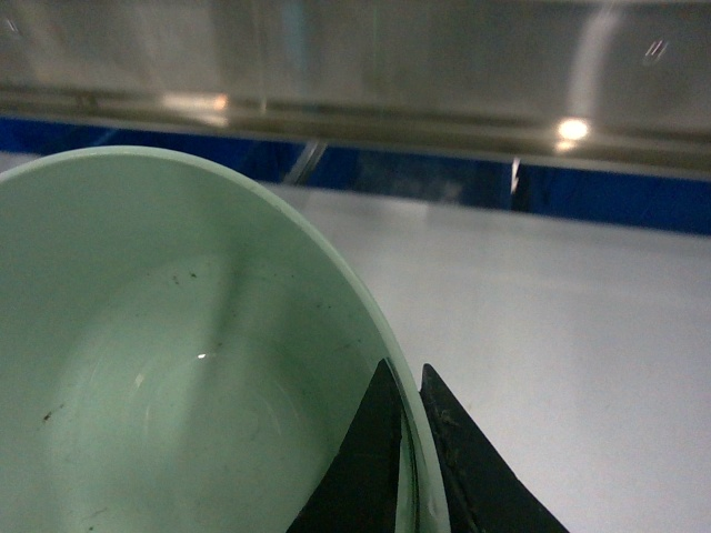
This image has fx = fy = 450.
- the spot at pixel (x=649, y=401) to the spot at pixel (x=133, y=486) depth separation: 7 in
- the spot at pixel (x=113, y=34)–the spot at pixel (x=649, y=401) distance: 17 in
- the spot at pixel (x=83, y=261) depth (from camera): 4 in
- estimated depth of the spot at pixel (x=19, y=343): 5 in
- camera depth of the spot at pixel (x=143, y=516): 5 in
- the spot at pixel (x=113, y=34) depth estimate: 12 in
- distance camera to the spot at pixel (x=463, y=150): 12 in
